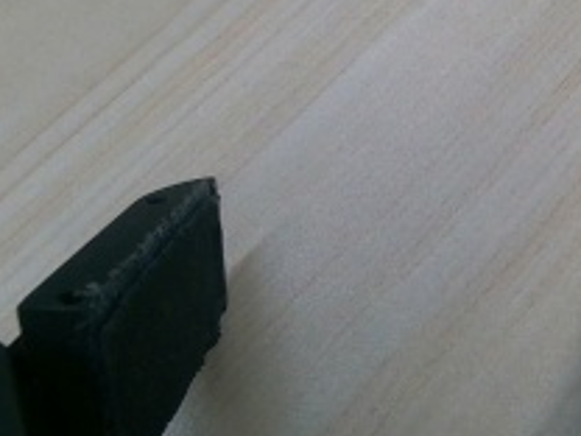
Query: Compute the depth of point (261, 241) in camera coordinates. I need it in millimeters.
Result: 117 mm
Query: Compute the depth of point (347, 149) in camera coordinates. I need it in millimeters.
Result: 121 mm
Query: Compute the depth of point (574, 247) in camera coordinates. I need it in millimeters.
Result: 105 mm
Query: Compute the depth of point (272, 37) in camera coordinates. I need it in millimeters.
Result: 136 mm
Query: Compute the depth of point (490, 292) in camera coordinates. I need it in millimeters.
Result: 105 mm
Query: Compute the depth of point (339, 417) in camera coordinates. I need it in millimeters.
Result: 102 mm
Query: what depth is point (194, 297) at
I need it in millimeters.
Result: 85 mm
